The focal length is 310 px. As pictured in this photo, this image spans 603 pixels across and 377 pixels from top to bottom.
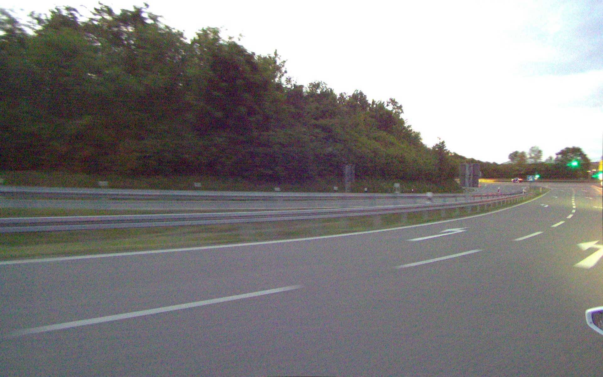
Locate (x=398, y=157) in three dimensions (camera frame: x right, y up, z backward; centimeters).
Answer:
(1322, 440, -4319)

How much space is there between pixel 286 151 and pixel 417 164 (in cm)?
2902

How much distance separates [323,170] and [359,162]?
18.5ft

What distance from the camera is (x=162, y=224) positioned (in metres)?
8.23

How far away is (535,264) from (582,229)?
8707 millimetres

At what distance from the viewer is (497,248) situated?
8235mm

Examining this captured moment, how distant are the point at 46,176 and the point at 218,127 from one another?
40.9 feet

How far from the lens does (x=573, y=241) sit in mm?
9423

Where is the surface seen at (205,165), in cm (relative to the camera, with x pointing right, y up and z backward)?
(-760, 188, -2400)

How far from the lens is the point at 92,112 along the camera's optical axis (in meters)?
23.3

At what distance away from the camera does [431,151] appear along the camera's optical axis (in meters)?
64.3

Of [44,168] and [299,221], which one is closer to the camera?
[299,221]

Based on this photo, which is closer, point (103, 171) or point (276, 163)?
point (103, 171)

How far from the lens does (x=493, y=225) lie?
13365 millimetres

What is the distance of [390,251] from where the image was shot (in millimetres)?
7648

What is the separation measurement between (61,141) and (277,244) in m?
19.4

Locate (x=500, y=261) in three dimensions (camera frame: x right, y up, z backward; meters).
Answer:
(4.26, -1.47, -6.70)

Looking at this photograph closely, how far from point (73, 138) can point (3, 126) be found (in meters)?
3.59

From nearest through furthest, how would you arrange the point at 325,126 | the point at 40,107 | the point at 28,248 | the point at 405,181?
the point at 28,248 < the point at 40,107 < the point at 325,126 < the point at 405,181

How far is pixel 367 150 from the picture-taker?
35.7 m

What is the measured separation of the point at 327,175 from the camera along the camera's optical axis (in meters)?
31.4

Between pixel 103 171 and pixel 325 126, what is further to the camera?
pixel 325 126

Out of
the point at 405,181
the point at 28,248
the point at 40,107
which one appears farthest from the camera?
the point at 405,181
